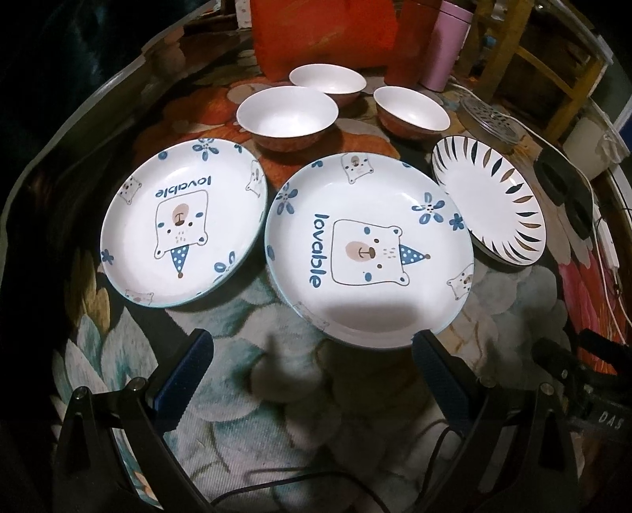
please estimate depth for the spot at pixel <347, 256>
A: 41.0 centimetres
B: 11.1 centimetres
C: 21.3 centimetres
C: 21.3 centimetres
How far back is the spot at pixel <402, 145> relative to the spot at pixel <397, 328>, as seen by the camera?
A: 71.1 centimetres
B: 36.9 centimetres
C: 19.1 centimetres
D: 9.9 centimetres
D: 9.9 centimetres
Which of the spot at pixel <242, 334> or the spot at pixel <153, 441> is the shorter distance from the camera?
A: the spot at pixel <242, 334>
B: the spot at pixel <153, 441>
B: the spot at pixel <153, 441>
Work out how far the spot at pixel <153, 441> is from the spot at pixel <362, 62>.
A: 53.3 centimetres
B: 26.4 centimetres
A: 53.3 centimetres
